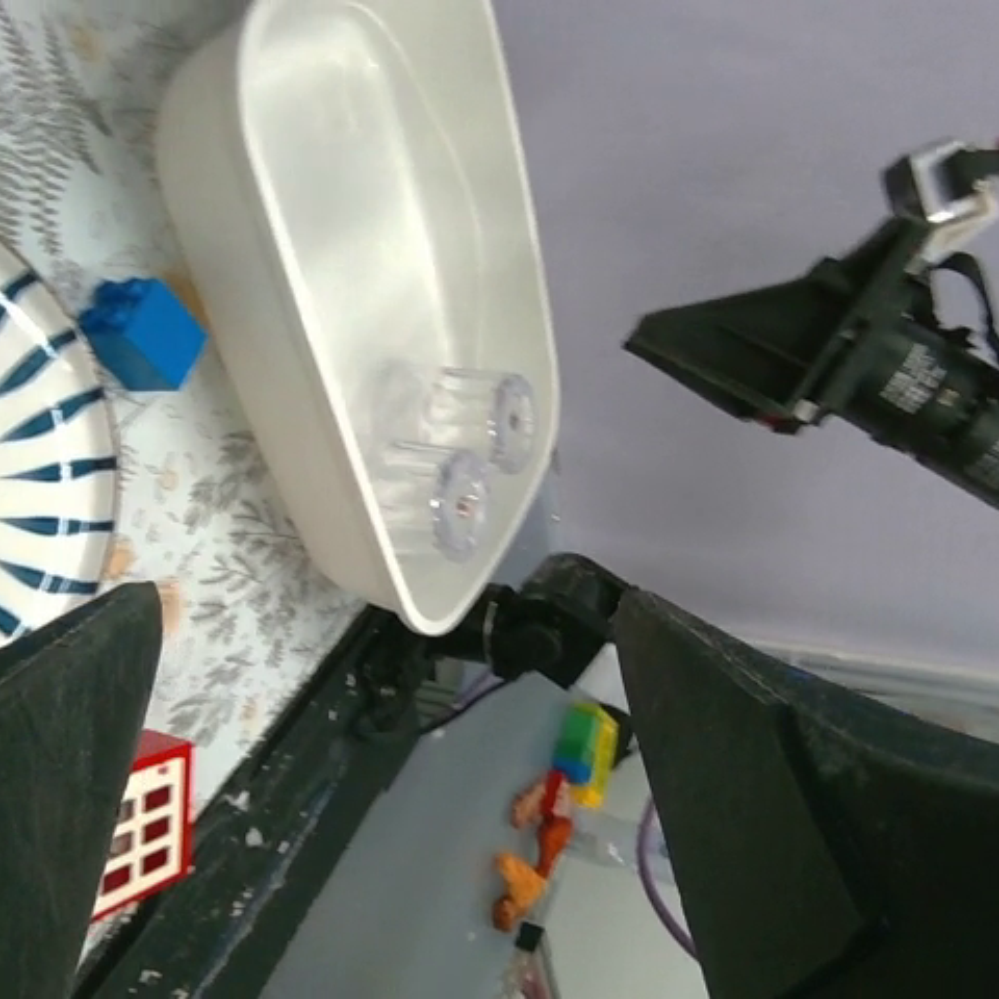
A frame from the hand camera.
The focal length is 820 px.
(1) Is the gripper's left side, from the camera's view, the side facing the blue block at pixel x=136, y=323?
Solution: yes
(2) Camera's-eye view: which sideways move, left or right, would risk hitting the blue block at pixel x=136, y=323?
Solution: left
